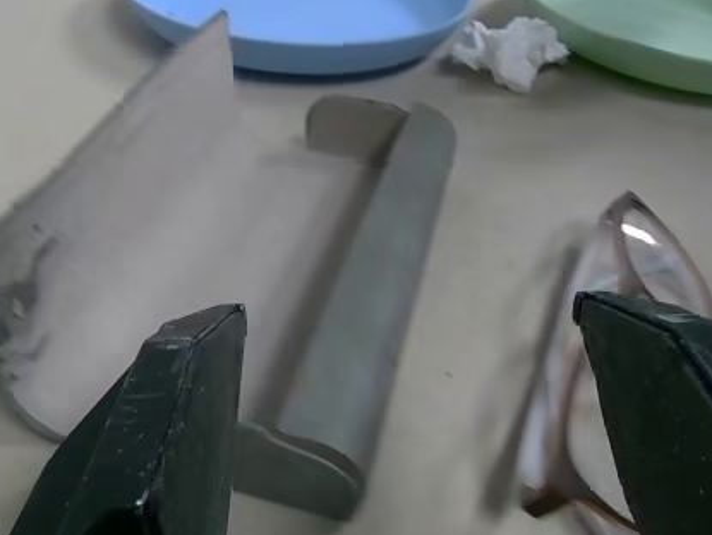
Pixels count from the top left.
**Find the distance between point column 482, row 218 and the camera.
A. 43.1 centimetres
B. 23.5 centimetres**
B

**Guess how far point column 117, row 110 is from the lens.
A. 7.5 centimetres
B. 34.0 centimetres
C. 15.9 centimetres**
C

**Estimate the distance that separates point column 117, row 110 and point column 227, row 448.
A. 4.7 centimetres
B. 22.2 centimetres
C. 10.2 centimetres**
C

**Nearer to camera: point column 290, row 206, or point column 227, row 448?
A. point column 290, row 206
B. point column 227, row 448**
B

